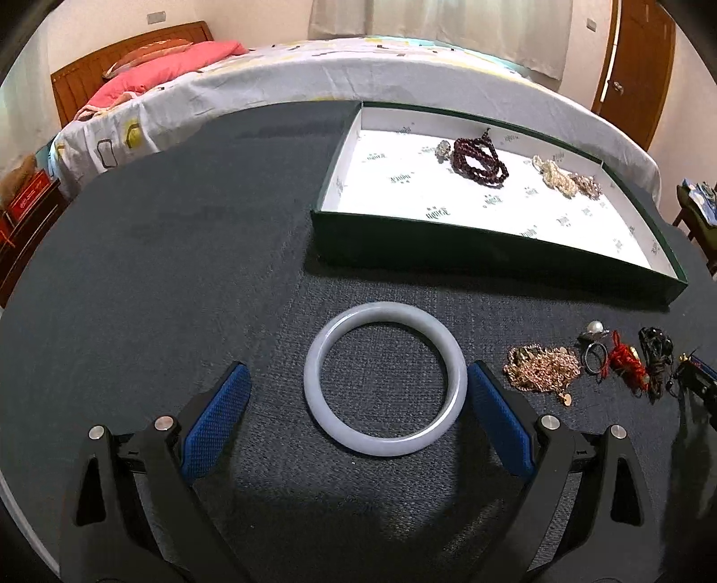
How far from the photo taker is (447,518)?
7.7 centimetres

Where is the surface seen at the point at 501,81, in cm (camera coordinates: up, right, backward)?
(37.5, 25.8, -34.2)

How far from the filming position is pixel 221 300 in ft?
0.449

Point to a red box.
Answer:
(27, 197)

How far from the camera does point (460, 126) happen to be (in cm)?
25.1

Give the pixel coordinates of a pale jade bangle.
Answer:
(383, 379)

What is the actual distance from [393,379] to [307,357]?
38 millimetres

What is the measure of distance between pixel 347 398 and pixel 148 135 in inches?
30.53

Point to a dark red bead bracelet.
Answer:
[477, 155]

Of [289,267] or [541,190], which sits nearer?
[289,267]

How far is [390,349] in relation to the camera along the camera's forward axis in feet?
0.402

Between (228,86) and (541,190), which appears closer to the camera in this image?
(541,190)

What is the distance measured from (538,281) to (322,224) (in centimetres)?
12.9

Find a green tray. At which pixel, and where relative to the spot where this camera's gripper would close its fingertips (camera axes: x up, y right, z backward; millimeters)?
(448, 254), offset (53, 46, -5)

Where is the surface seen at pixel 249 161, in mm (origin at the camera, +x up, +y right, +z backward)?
(125, -106, -233)

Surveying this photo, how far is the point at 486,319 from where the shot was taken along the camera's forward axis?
132 millimetres

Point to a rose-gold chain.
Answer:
[542,370]

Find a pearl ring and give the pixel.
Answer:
(594,334)

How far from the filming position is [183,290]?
14.0cm

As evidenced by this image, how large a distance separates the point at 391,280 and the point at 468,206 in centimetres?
9.5

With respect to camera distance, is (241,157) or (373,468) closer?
(373,468)

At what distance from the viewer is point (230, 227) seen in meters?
0.172

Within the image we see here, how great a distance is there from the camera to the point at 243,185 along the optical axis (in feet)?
0.672
